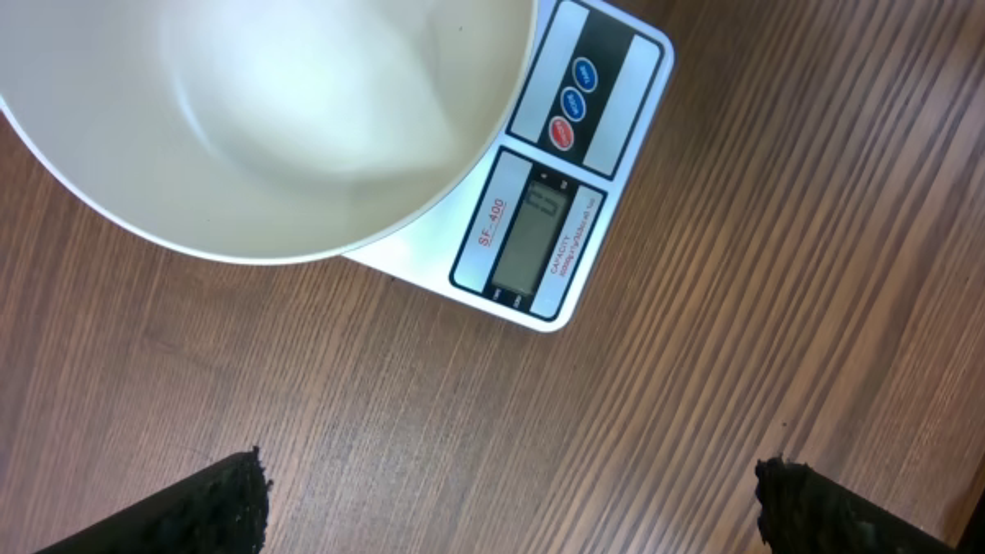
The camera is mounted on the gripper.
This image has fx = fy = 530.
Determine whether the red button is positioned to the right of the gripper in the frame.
yep
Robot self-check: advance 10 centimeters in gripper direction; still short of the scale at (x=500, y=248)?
yep
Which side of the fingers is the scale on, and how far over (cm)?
left: 1.2
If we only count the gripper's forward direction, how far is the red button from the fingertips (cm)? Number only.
18.4
